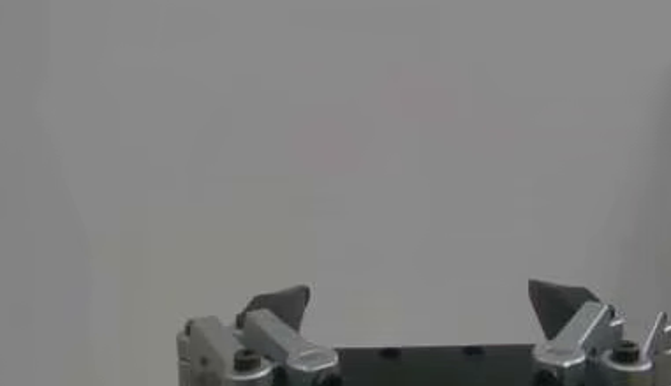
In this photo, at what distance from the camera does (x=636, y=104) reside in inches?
23.36

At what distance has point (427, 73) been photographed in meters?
0.599

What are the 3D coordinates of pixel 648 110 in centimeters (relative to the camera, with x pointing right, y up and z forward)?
(34.2, 9.0, 59.3)

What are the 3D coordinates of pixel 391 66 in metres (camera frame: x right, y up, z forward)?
(0.060, 0.133, 0.600)

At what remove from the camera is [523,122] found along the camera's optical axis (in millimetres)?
594

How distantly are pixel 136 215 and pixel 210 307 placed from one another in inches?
4.64

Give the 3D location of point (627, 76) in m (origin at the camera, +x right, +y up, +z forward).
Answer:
(0.319, 0.127, 0.595)

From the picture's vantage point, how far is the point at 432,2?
602 mm

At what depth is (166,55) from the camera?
611 mm

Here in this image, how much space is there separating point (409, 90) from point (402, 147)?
60 millimetres

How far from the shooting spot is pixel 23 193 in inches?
24.19

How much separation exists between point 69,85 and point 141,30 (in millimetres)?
91

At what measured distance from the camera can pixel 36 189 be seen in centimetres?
61.4

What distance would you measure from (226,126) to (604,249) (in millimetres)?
416

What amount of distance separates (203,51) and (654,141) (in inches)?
19.22

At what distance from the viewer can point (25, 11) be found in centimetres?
62.0

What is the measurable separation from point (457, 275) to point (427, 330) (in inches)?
2.49

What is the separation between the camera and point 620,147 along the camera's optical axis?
23.28 inches
